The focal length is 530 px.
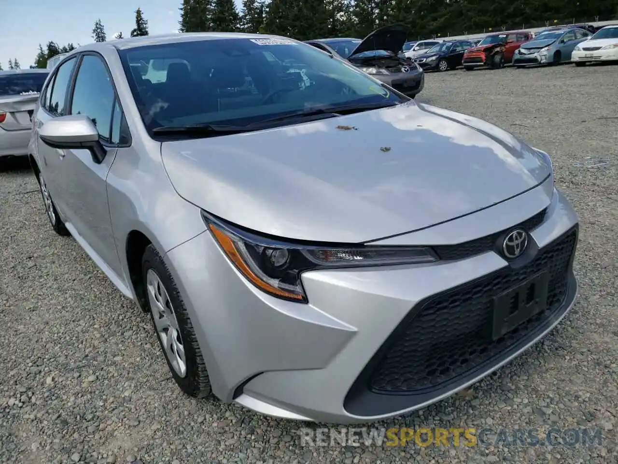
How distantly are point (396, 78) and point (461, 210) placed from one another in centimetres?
893

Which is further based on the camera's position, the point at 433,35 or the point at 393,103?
the point at 433,35

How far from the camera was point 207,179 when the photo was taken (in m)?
1.96

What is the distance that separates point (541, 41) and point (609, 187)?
1661cm

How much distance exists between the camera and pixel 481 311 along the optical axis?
5.89ft

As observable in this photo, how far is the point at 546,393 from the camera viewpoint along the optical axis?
2162mm

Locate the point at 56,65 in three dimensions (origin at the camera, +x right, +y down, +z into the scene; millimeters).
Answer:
(-1933, -1271, 4062)

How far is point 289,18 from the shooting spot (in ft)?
187

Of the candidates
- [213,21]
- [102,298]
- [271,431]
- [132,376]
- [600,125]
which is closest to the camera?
[271,431]

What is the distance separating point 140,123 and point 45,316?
1.49m

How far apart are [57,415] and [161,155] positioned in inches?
46.8

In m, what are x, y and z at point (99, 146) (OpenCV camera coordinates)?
(-1.01, -0.41, 2.57)

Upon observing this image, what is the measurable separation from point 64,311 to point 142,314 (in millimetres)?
524

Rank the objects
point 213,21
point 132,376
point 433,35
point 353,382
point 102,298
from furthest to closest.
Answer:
point 213,21 > point 433,35 > point 102,298 > point 132,376 > point 353,382

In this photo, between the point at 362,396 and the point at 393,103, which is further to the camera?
the point at 393,103

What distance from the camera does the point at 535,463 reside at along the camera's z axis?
184 cm

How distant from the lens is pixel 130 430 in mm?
2139

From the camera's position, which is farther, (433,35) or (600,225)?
(433,35)

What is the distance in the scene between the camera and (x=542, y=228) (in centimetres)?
196

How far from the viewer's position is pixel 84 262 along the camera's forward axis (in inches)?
154

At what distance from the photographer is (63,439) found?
2111mm

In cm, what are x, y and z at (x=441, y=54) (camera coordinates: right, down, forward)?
(561, -749, 2244)

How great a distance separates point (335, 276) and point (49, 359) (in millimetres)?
1802
